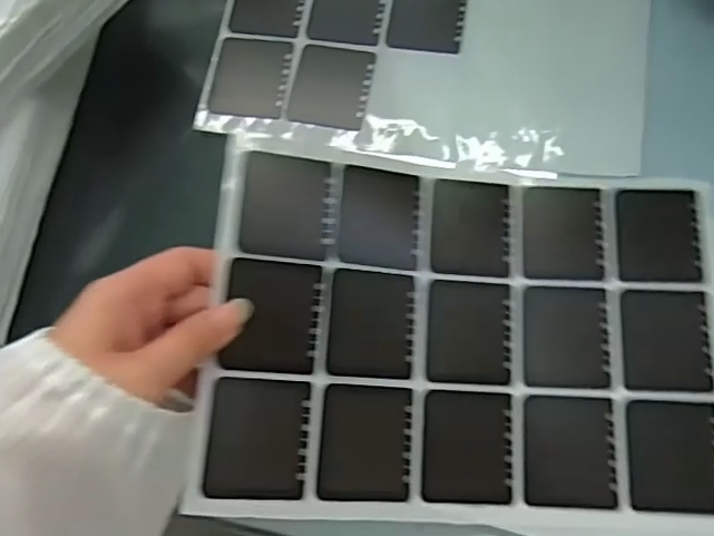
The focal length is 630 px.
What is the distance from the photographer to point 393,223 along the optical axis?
13.60 inches

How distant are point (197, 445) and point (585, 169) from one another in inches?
10.12

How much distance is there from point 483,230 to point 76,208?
26.1 cm

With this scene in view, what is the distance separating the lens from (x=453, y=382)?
0.33 meters

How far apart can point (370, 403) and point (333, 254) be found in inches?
3.13

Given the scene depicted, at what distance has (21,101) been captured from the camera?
0.36 meters

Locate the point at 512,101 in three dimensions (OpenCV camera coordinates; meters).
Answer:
(0.097, -0.103, 0.380)

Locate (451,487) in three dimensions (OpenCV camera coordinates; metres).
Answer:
(0.049, 0.111, 0.319)

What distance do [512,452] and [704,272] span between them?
0.477 feet

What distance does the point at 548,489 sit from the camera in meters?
0.32

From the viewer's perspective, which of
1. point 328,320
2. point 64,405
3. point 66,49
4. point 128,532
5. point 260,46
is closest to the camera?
point 64,405

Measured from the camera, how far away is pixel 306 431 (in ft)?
1.03

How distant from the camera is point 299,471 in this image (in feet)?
1.02

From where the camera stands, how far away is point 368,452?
1.050 ft

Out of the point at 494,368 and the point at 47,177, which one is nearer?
the point at 494,368

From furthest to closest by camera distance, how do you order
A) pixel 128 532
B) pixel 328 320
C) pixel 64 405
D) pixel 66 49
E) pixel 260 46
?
1. pixel 260 46
2. pixel 66 49
3. pixel 328 320
4. pixel 128 532
5. pixel 64 405

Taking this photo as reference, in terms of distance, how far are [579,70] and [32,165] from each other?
0.34 meters

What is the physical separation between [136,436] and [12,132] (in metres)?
0.20

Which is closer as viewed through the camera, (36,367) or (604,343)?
(36,367)

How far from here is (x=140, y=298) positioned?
283 mm

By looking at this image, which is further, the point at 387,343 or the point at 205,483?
the point at 387,343

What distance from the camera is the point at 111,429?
0.26 metres

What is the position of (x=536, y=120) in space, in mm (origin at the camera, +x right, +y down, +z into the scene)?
(110, -90, 373)
